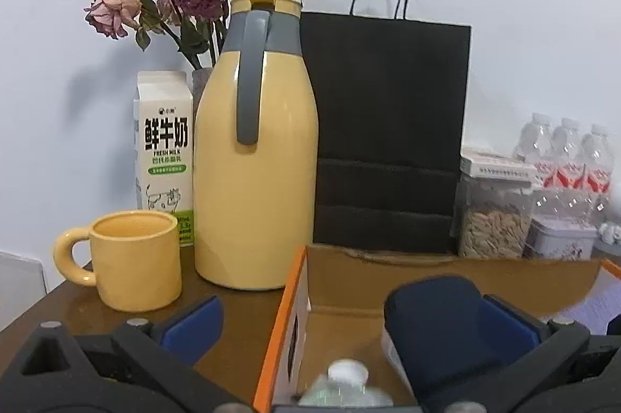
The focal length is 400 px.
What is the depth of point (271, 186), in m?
0.39
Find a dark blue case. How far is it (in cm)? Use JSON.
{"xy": [433, 323], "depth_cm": 22.5}
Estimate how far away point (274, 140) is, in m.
0.38
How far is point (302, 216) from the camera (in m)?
0.42
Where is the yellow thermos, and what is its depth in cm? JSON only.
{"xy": [255, 185], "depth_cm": 38.1}
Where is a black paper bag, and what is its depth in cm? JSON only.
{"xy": [390, 137], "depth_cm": 51.9}
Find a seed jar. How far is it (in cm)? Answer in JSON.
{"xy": [494, 217], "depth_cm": 52.4}
